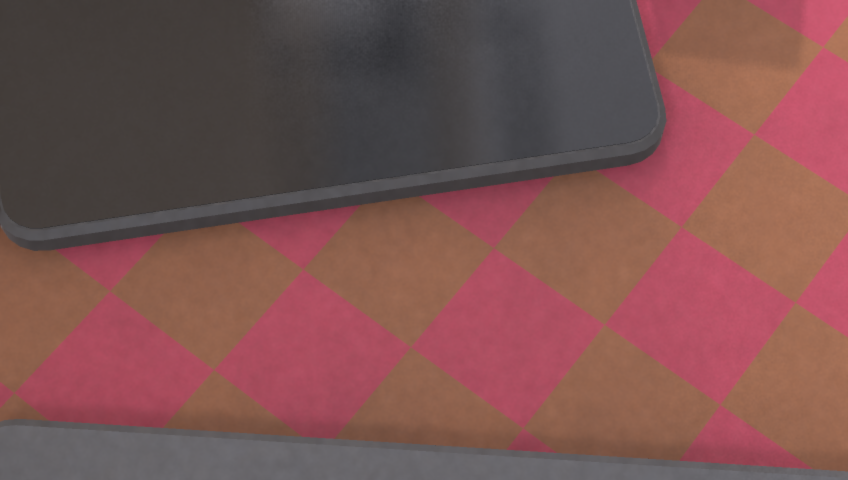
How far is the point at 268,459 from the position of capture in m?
0.32

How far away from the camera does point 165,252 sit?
1.144ft

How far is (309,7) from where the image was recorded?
1.200 ft

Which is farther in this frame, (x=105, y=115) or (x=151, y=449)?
(x=105, y=115)

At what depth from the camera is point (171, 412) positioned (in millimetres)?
333

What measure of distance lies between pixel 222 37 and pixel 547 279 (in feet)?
0.29

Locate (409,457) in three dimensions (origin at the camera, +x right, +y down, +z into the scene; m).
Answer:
(-0.003, 0.041, 0.317)

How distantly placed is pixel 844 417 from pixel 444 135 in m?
0.10

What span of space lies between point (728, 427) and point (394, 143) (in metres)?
0.09

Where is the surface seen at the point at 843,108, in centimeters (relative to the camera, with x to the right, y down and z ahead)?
(9.2, -2.9, 36.6)

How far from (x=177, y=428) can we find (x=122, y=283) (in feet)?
0.11

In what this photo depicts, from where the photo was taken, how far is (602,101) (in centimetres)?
35.6

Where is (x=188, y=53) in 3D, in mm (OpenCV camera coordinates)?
(-51, -40, 360)

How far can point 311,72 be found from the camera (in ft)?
1.18

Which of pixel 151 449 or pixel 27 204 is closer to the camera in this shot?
pixel 151 449

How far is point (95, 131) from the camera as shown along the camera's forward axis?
13.84 inches

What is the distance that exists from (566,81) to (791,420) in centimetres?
8.6

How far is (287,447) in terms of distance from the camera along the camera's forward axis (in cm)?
31.8

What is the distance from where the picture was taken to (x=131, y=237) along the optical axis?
0.35m
